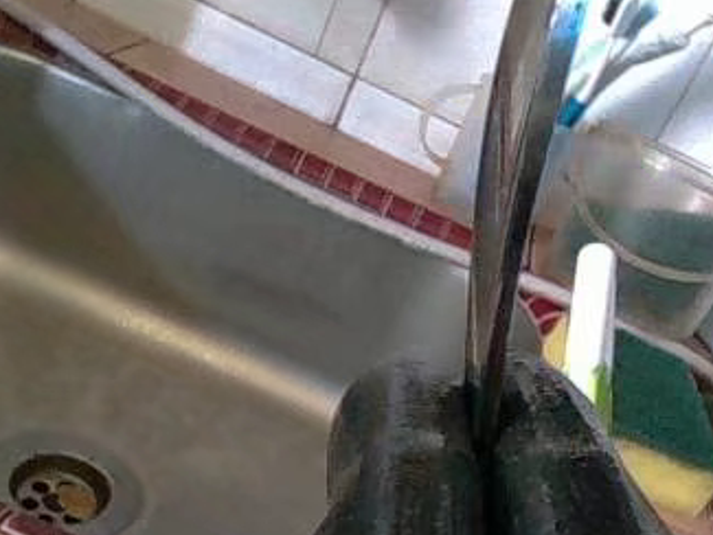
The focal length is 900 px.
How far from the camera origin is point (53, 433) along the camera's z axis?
482mm

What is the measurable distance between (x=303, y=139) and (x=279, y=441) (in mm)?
184

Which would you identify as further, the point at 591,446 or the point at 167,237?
the point at 167,237

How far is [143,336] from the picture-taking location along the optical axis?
0.555m

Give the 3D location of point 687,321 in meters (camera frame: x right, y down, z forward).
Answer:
(0.183, 0.030, 0.478)

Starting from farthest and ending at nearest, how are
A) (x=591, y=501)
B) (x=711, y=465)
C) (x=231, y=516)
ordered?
(x=231, y=516) → (x=711, y=465) → (x=591, y=501)

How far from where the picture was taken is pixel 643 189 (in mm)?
452

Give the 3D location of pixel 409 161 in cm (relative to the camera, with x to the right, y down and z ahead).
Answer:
(3.5, -6.8, 57.7)

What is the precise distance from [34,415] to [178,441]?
0.079 metres

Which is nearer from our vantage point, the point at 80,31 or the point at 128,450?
the point at 128,450

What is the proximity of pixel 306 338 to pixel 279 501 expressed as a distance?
104 millimetres

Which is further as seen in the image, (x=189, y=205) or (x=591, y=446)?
(x=189, y=205)

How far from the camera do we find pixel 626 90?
0.543 meters

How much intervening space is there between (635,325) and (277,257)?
0.209 meters

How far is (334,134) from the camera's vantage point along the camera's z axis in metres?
0.571

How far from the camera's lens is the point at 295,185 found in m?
0.498

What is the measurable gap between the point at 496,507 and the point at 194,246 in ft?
1.580

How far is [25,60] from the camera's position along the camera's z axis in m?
0.512

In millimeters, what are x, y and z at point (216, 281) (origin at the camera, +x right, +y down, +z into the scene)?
(-85, 9, 546)

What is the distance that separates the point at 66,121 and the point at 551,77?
49.2 cm

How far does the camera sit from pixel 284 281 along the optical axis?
0.535 metres

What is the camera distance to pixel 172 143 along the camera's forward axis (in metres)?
0.515

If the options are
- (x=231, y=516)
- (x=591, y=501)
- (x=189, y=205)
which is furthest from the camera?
(x=189, y=205)
